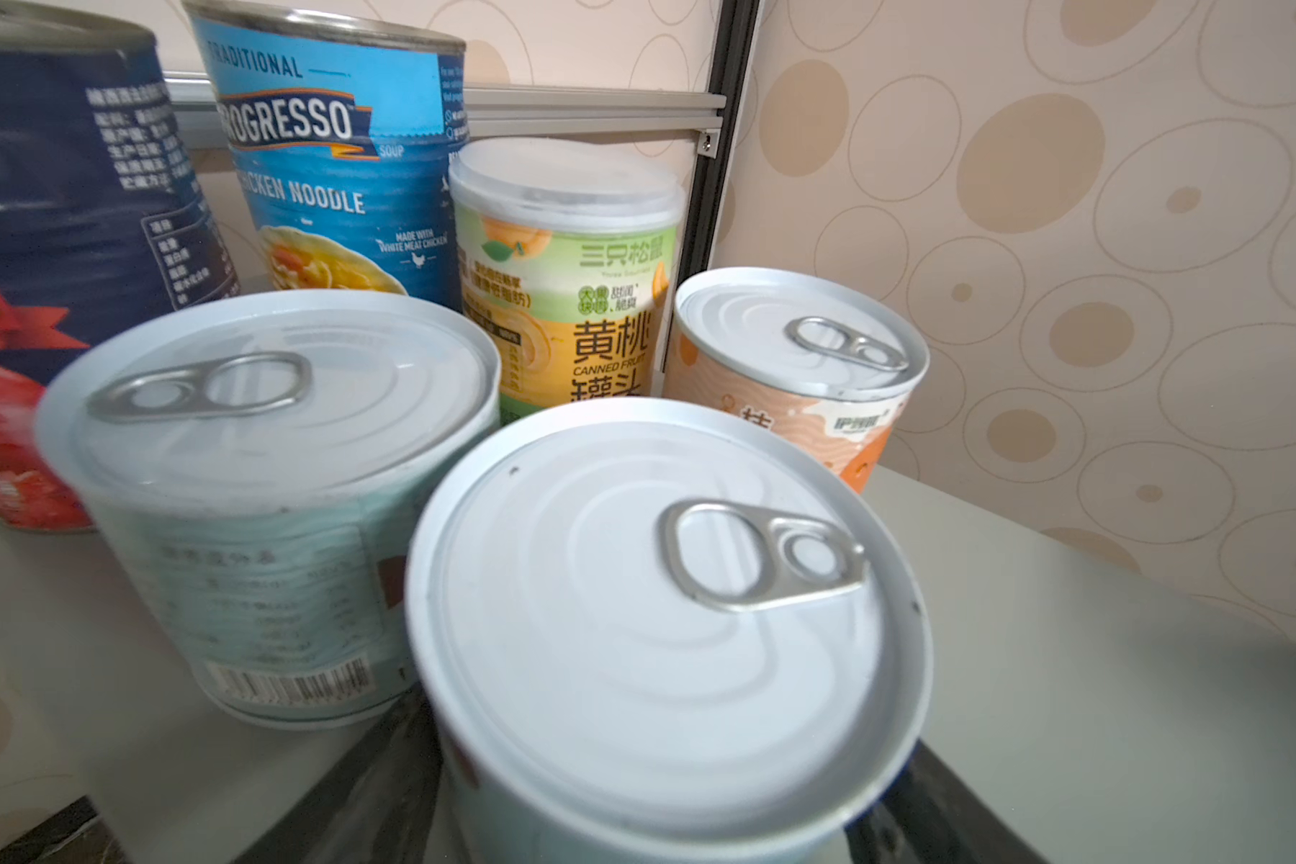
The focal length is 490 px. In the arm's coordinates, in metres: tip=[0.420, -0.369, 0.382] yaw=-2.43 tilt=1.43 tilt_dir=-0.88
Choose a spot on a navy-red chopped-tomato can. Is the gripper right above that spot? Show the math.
Navy-red chopped-tomato can: pixel (90, 247)
Where the gripper would land: (633, 711)
Error right in the image ~ -0.126 m
Error up in the image ~ 0.062 m
Image right, in the arm's axes = (cos(yaw), sin(yaw)) = (cos(-2.43), sin(-2.43)) = (-0.757, -0.653)
Image up, in the arm's axes = (-sin(yaw), cos(yaw)) = (0.653, -0.757)
Move = error right * image right + error up * image up = -0.126 * (-0.757, -0.653) + 0.062 * (0.653, -0.757) = (0.136, 0.035) m
Goal = tip + move = (0.420, -0.369) + (0.136, 0.035) = (0.556, -0.334) m
Distance to move = sqrt(0.136**2 + 0.035**2) = 0.140 m
Lined up (within 0.02 m)? 0.140 >= 0.02, so no
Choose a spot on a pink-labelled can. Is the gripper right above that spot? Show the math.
Pink-labelled can: pixel (790, 352)
Where the gripper would land: (633, 711)
Error right in the image ~ 0.039 m
Error up in the image ~ 0.071 m
Image right, in the arm's axes = (cos(yaw), sin(yaw)) = (cos(-2.43), sin(-2.43)) = (-0.757, -0.653)
Image up, in the arm's axes = (-sin(yaw), cos(yaw)) = (0.653, -0.757)
Move = error right * image right + error up * image up = 0.039 * (-0.757, -0.653) + 0.071 * (0.653, -0.757) = (0.017, -0.079) m
Goal = tip + move = (0.420, -0.369) + (0.017, -0.079) = (0.437, -0.448) m
Distance to move = sqrt(0.017**2 + (-0.079)**2) = 0.081 m
Lined up (within 0.02 m)? 0.081 >= 0.02, so no
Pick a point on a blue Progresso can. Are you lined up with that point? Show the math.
Blue Progresso can: pixel (339, 94)
Where the gripper would land: (633, 711)
Error right in the image ~ -0.100 m
Error up in the image ~ 0.132 m
Image right, in the arm's axes = (cos(yaw), sin(yaw)) = (cos(-2.43), sin(-2.43)) = (-0.757, -0.653)
Image up, in the arm's axes = (-sin(yaw), cos(yaw)) = (0.653, -0.757)
Move = error right * image right + error up * image up = -0.100 * (-0.757, -0.653) + 0.132 * (0.653, -0.757) = (0.162, -0.035) m
Goal = tip + move = (0.420, -0.369) + (0.162, -0.035) = (0.582, -0.404) m
Distance to move = sqrt(0.162**2 + (-0.035)**2) = 0.166 m
Lined up (within 0.02 m)? 0.166 >= 0.02, so no
